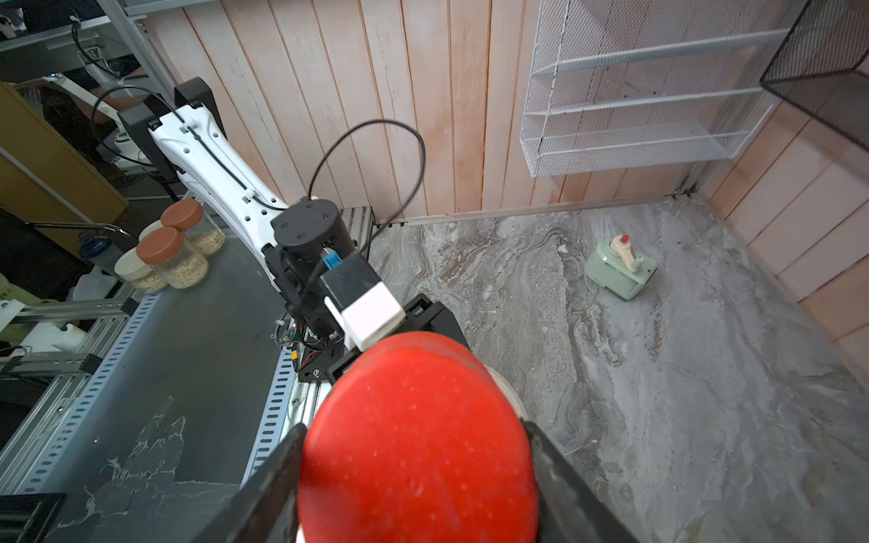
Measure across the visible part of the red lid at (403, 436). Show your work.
Real size: about 5.6 cm
Edge pixels: (306, 437), (526, 436)
Size in pixels = sqrt((526 - 306)^2 + (437 - 436)^2) = 220 px
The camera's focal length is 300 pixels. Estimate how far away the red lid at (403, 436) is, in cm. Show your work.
Depth = focal length * real size / size in pixels = 300 * 5.6 / 220 = 7.6 cm
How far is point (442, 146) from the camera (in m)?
0.65
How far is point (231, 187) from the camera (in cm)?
31.8
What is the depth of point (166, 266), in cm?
62.7
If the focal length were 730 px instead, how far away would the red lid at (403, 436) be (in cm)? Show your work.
Depth = focal length * real size / size in pixels = 730 * 5.6 / 220 = 18.6 cm
